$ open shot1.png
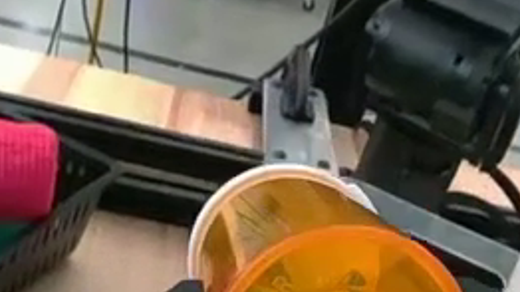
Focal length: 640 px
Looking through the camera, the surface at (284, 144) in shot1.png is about 44 centimetres away.
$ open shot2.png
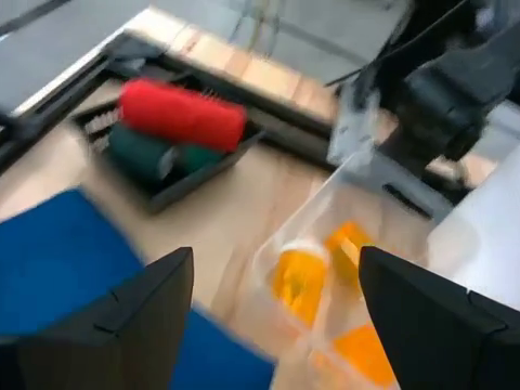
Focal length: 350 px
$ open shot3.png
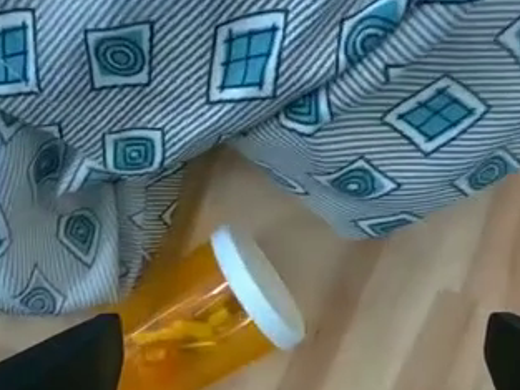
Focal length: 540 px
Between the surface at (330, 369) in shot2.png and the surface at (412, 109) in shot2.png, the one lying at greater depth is the surface at (412, 109) in shot2.png.
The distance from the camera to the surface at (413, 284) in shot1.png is 9 centimetres.
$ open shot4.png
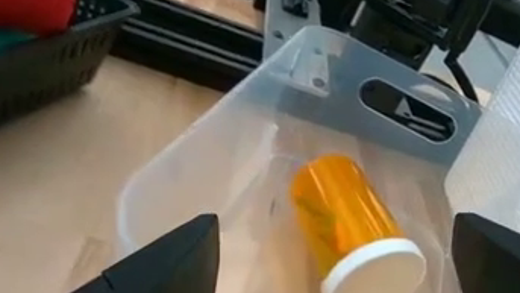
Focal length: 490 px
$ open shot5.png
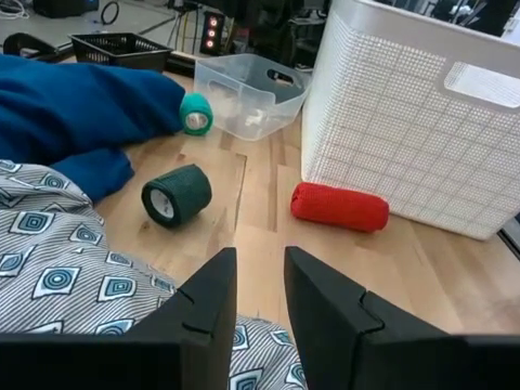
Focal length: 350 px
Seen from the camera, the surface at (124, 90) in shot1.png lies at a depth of 50 centimetres.
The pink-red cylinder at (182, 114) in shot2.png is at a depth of 30 centimetres.
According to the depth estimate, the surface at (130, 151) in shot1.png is 41 centimetres from the camera.
